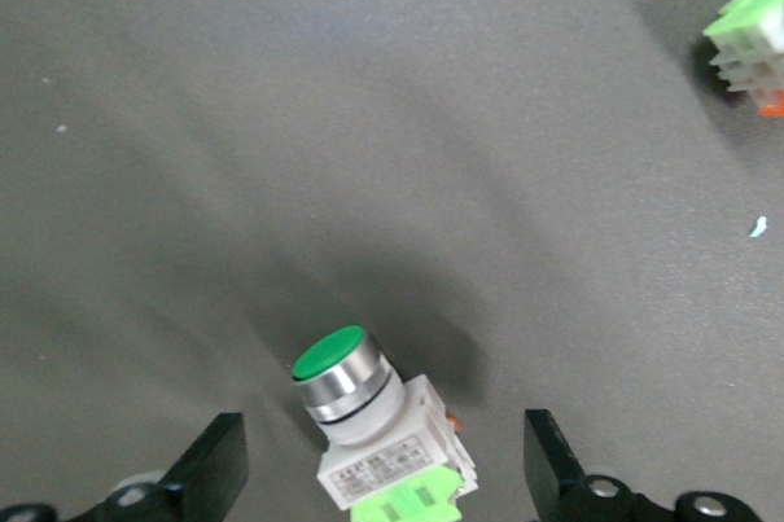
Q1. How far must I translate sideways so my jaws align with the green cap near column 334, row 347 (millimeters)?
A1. left: 14

